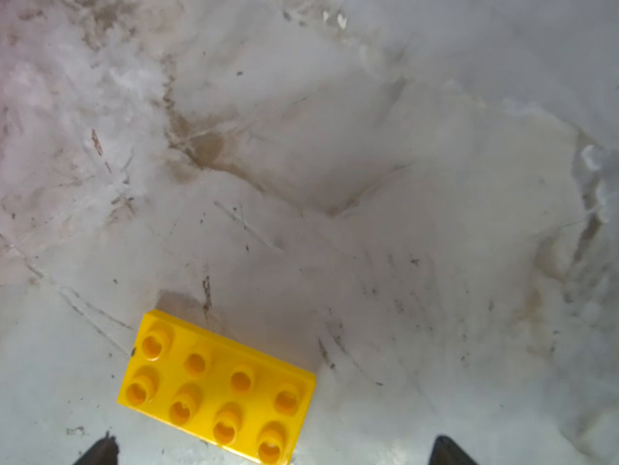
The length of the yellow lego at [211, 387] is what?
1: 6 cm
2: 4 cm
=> 1
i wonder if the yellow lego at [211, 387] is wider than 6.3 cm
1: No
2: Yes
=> 1
